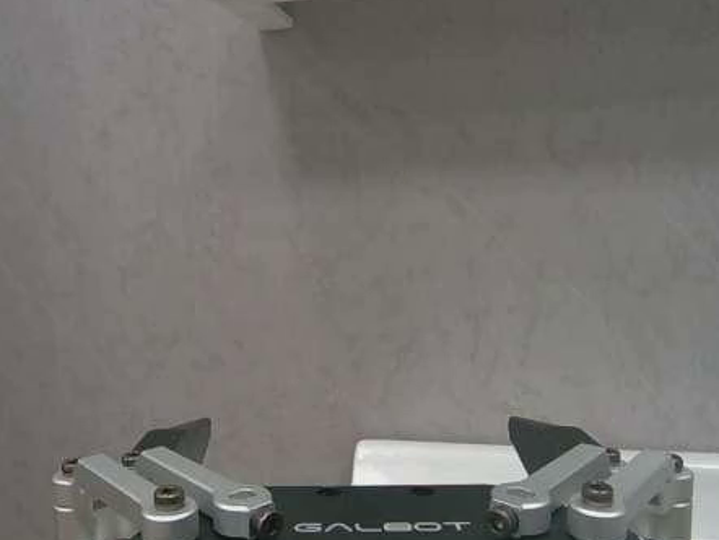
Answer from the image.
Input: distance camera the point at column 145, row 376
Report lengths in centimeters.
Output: By my estimate, the point at column 145, row 376 is 59.9 cm from the camera.
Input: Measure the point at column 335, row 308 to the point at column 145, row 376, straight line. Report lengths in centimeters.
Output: The distance separating the point at column 335, row 308 and the point at column 145, row 376 is roughly 19.9 cm.
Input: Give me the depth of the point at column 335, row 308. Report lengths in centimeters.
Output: By my estimate, the point at column 335, row 308 is 56.5 cm from the camera.
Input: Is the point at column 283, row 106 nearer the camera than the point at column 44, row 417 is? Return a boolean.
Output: true
